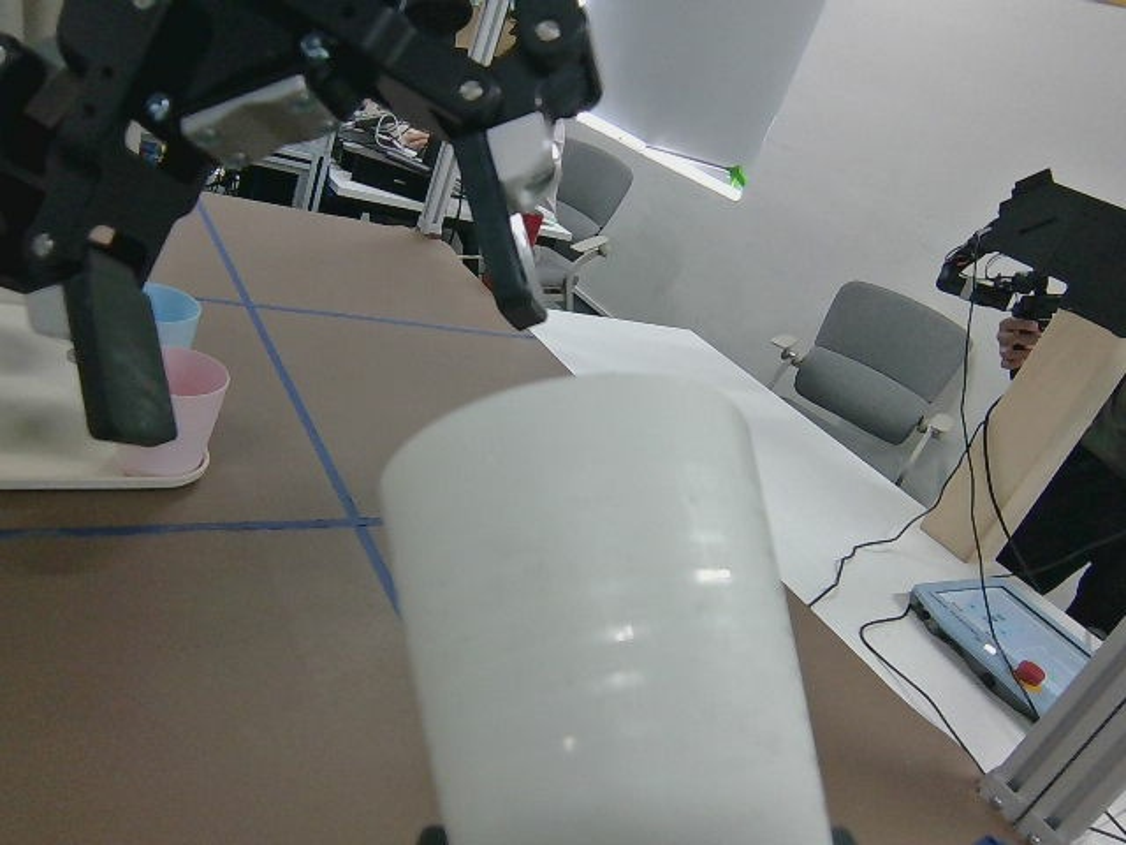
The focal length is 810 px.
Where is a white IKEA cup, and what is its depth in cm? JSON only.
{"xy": [592, 599], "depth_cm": 12.0}
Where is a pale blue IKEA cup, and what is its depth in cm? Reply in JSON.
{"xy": [178, 308], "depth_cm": 69.2}
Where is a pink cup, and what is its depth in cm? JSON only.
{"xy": [197, 377], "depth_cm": 61.8}
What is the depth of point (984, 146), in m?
2.581
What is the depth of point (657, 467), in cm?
12.9
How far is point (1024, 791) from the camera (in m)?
0.587
